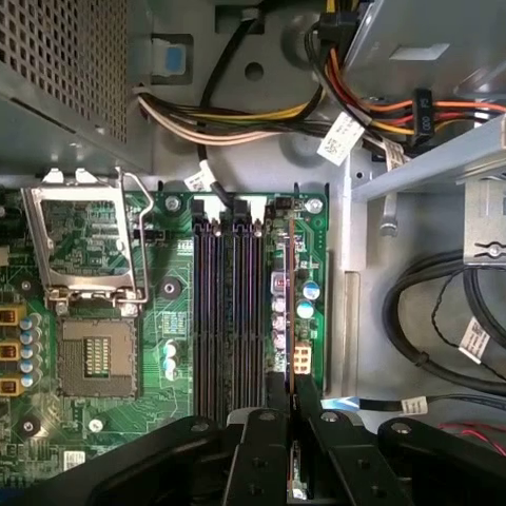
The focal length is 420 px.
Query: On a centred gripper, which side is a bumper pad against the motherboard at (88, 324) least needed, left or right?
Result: Right.
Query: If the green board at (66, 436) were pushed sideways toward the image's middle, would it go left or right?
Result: Right.
